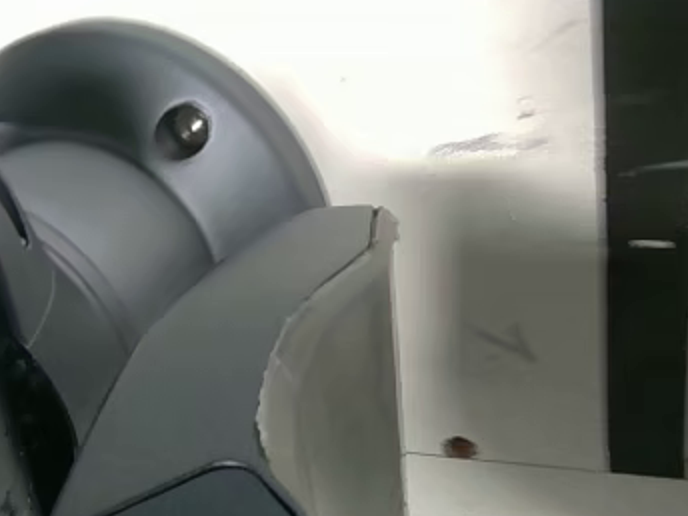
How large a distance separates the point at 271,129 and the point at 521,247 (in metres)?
0.063

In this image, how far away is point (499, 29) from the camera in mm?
158

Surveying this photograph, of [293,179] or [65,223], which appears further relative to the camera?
[293,179]

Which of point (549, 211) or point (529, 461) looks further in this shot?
point (529, 461)

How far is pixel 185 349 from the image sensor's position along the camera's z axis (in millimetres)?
89

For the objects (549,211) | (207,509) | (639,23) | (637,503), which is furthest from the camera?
(637,503)

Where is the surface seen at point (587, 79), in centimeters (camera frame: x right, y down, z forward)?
(4.9, -3.6, 15.7)

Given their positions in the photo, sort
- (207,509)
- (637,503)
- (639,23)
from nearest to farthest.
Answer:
(207,509), (639,23), (637,503)

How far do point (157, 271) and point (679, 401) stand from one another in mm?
126

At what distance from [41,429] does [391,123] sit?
95 millimetres

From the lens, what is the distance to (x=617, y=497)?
20.5 centimetres

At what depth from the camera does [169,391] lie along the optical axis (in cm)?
8.4

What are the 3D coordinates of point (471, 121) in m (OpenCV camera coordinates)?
(0.028, -0.030, 0.169)

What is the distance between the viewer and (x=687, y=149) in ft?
0.513

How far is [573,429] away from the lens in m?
0.199

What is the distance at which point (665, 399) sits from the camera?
18.6 cm

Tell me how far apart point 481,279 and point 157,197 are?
77 mm

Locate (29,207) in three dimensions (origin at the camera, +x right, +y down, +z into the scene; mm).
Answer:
(-60, -10, 152)

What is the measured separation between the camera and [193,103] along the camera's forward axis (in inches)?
6.86

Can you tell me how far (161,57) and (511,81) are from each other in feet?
0.250

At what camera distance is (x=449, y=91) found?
16.7 cm

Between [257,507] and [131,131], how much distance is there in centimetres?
12.3
